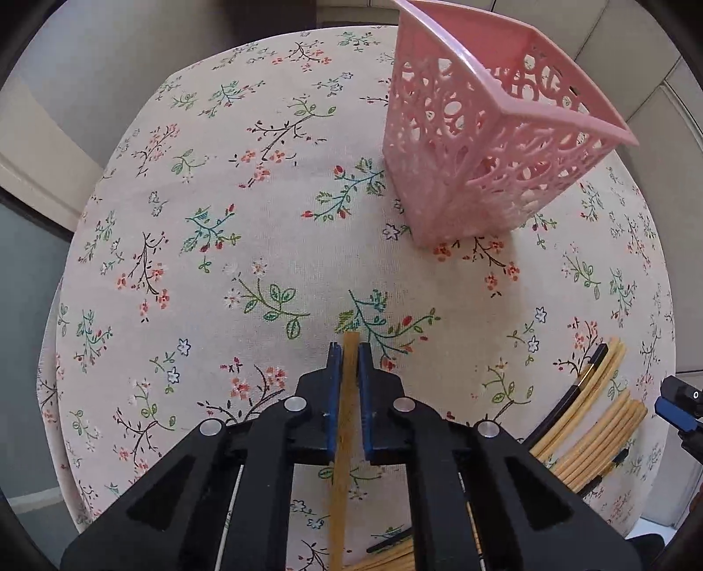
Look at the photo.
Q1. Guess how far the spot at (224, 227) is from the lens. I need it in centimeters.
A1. Somewhere near 14 cm.

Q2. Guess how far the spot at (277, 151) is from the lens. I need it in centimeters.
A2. Somewhere near 15 cm.

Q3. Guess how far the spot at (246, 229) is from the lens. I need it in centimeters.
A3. Somewhere near 14 cm.

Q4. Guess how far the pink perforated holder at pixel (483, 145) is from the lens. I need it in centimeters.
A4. Somewhere near 5 cm.

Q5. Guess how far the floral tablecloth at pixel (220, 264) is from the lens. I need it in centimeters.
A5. Somewhere near 13 cm.

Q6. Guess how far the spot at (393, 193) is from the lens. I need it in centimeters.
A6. Somewhere near 14 cm.

